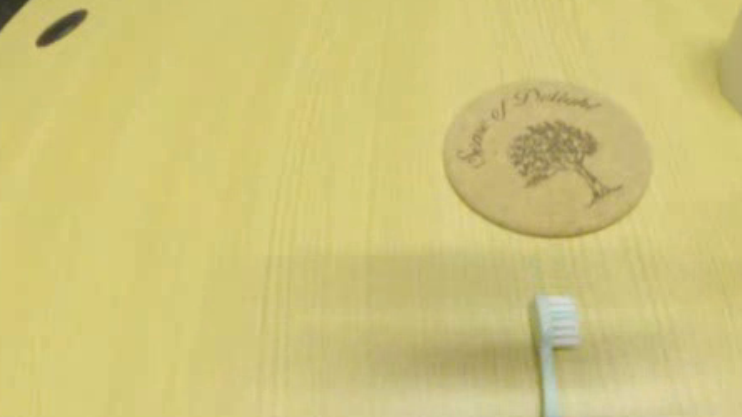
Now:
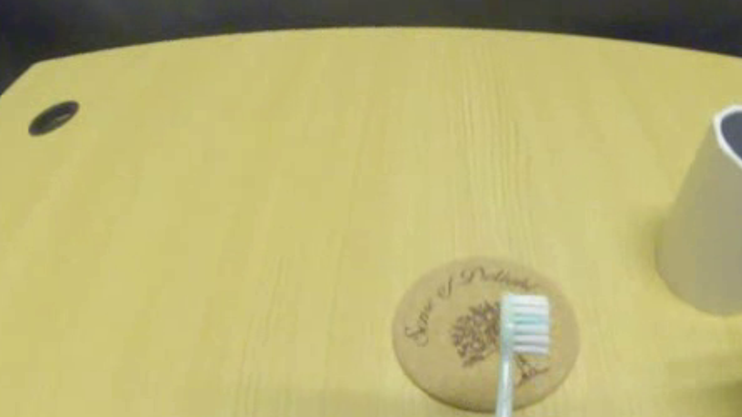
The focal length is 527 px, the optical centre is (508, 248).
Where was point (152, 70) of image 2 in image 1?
out of view
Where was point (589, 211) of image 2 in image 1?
[643, 45]
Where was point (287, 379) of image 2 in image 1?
[326, 220]
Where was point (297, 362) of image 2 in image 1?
[337, 202]
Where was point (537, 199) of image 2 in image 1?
[587, 34]
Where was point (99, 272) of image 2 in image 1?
[116, 149]
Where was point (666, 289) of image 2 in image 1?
[735, 117]
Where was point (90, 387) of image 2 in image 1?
[107, 264]
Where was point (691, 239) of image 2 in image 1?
out of view
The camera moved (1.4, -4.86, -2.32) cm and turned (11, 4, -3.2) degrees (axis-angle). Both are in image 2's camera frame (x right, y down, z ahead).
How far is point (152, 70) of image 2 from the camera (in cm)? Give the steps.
Match in image 1: out of view, so can't triangulate
Estimated depth ≈ 41.8 cm
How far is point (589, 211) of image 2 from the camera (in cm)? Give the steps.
Match in image 1: (643, 45)
Lens distortion: too large to triangulate
Estimated depth ≈ 33.8 cm
